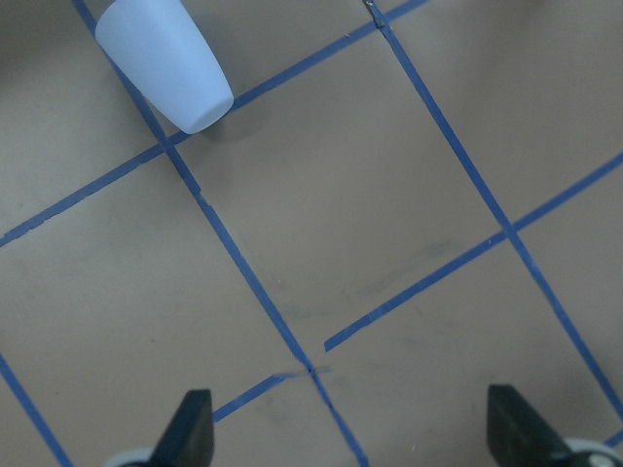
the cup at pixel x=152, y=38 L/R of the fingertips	left
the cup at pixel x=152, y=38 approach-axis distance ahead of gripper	21.6 centimeters
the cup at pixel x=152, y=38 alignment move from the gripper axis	left: 14.1 centimeters, up: 19.2 centimeters
